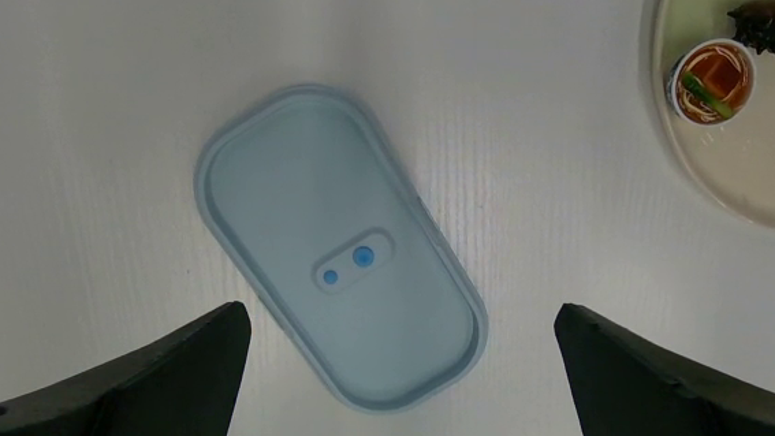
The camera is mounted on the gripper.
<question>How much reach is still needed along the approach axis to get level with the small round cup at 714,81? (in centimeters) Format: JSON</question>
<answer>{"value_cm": 15.2}</answer>
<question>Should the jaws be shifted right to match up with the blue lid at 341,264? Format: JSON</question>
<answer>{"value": false}</answer>
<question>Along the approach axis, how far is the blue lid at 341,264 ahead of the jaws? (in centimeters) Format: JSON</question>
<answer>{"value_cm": 10.0}</answer>
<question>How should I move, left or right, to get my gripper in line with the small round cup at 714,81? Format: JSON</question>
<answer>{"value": "right"}</answer>
